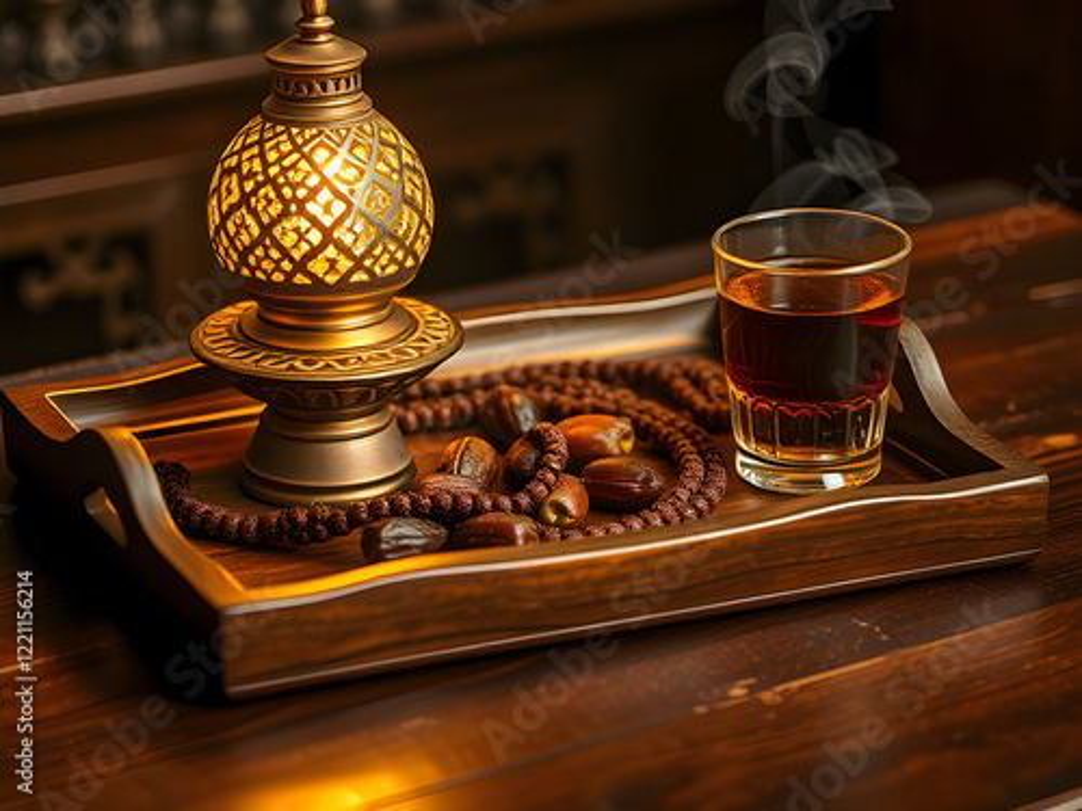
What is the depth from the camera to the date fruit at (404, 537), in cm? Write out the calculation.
Opposite edges: (360, 545), (447, 528)
Real size across the line of sight ~ 3.1 cm
Size in the image = sqrt((447 - 360)**2 + (545 - 528)**2) = 89 px
Focal length ~ 2110 px
Depth = focal length * real size / size in the image = 2110 * 3.1 / 89 = 73.5 cm
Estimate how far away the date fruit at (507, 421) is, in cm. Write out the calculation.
Opposite edges: (482, 434), (528, 394)
Real size across the line of sight ~ 2.4 cm
Size in the image = sqrt((528 - 482)**2 + (434 - 394)**2) = 61 px
Depth = focal length * real size / size in the image = 2110 * 2.4 / 61 = 83.0 cm
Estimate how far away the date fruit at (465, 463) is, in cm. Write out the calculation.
Opposite edges: (442, 451), (499, 473)
Real size across the line of sight ~ 2.3 cm
Size in the image = sqrt((499 - 442)**2 + (473 - 451)**2) = 61 px
Depth = focal length * real size / size in the image = 2110 * 2.3 / 61 = 79.6 cm
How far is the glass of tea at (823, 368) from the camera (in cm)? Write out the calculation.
Opposite edges: (807, 209), (807, 494)
Real size across the line of sight ~ 10.5 cm
Size in the image = 494 - 209 = 285 px
Depth = focal length * real size / size in the image = 2110 * 10.5 / 285 = 77.7 cm
